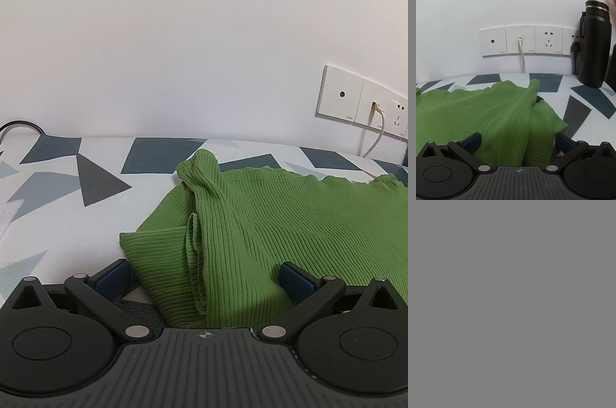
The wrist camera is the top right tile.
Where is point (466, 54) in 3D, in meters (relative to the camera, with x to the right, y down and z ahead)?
(-0.174, -0.161, 0.351)

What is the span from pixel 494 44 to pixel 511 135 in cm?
30.7

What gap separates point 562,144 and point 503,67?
0.319 metres

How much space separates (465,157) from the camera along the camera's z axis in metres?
0.064

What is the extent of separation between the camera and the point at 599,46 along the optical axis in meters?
0.204

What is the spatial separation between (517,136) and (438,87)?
0.369 meters

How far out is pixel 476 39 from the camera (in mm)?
319

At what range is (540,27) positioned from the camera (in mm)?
282

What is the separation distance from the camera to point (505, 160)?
0.097 meters

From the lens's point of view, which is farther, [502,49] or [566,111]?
[502,49]

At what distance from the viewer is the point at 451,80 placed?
0.364m

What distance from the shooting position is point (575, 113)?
0.609 ft

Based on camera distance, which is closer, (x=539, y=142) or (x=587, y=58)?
(x=539, y=142)

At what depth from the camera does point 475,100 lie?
186 mm

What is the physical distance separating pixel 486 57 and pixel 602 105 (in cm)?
36.1

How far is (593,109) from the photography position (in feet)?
0.628

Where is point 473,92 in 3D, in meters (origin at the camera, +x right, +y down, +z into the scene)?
(-0.090, -0.016, 0.230)

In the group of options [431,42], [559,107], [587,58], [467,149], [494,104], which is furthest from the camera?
[431,42]

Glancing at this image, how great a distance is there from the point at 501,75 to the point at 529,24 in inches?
7.26

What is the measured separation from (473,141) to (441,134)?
66 mm

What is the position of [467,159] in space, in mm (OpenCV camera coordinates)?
(-31, 38, 61)

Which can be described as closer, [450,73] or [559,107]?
[559,107]

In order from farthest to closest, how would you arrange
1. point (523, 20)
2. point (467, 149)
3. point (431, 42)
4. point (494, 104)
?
point (431, 42) > point (523, 20) > point (494, 104) > point (467, 149)
